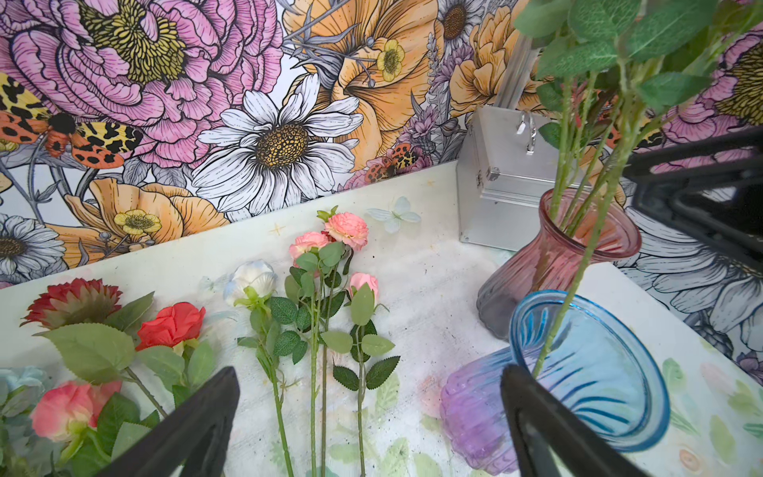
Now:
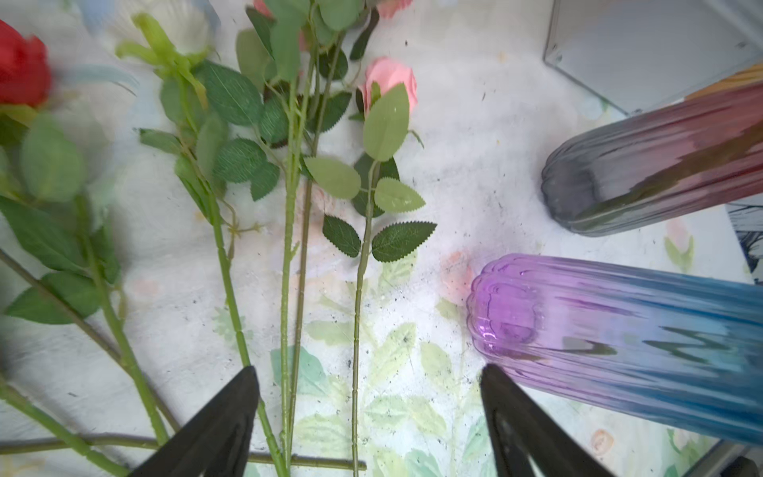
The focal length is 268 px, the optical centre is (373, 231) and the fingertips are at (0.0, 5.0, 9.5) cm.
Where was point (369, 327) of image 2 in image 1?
[372, 445]
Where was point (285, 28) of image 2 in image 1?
[308, 272]
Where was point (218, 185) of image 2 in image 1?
[275, 360]
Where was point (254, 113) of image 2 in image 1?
[294, 316]
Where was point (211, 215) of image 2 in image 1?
[272, 377]
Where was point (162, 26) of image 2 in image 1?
[254, 288]
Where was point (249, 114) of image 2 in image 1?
[291, 317]
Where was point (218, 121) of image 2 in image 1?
[276, 324]
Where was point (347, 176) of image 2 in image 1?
[344, 338]
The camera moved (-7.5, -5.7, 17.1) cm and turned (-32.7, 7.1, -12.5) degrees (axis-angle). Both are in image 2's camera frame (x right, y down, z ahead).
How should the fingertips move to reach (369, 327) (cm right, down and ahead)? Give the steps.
In image 1: (372, 445)
Lens distortion: small, but non-square pixels can throw off triangulation
Estimated depth ≈ 23.3 cm
Right of the camera ≈ -0.4 cm
Down from the camera ≈ 7.8 cm
From the fingertips = (right, down, depth) − fingertips = (-0.4, 7.8, 23.3) − (0.0, 5.0, 9.5) = (-0.4, 2.8, 13.8) cm
Is that point where the fingertips would close? no
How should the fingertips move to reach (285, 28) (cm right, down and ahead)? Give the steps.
In image 1: (308, 272)
Lens distortion: small, but non-square pixels can throw off triangulation
Estimated depth ≈ 21.0 cm
Right of the camera ≈ -6.9 cm
Down from the camera ≈ -14.9 cm
From the fingertips = (right, down, depth) − fingertips = (-6.9, -14.9, 21.0) − (0.0, 5.0, 9.5) = (-6.9, -19.9, 11.5) cm
Is that point where the fingertips would close? no
